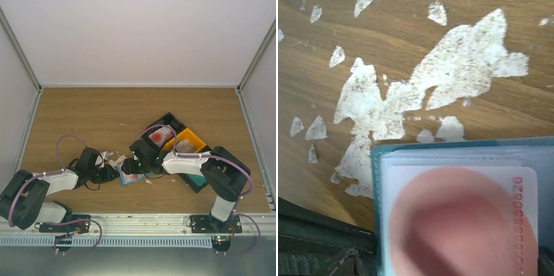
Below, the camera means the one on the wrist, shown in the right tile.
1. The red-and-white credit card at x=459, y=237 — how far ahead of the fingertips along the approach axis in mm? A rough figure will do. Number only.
5
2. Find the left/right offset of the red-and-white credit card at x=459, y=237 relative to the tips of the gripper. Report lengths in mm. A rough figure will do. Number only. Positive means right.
+4
